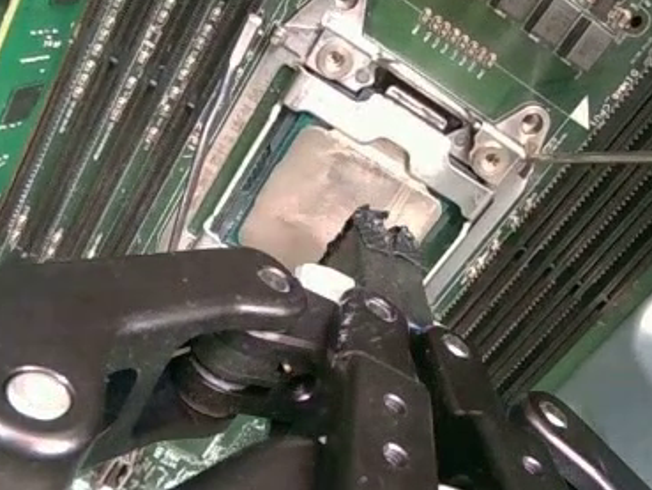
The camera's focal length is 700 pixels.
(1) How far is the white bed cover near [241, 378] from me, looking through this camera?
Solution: I can't answer that: there isn't a white bed cover in the photo.
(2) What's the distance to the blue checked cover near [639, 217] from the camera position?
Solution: I don't see a blue checked cover.
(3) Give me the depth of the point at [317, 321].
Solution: It's roughly 11.7 cm from the lens.
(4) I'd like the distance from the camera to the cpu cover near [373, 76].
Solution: Roughly 17.4 cm.
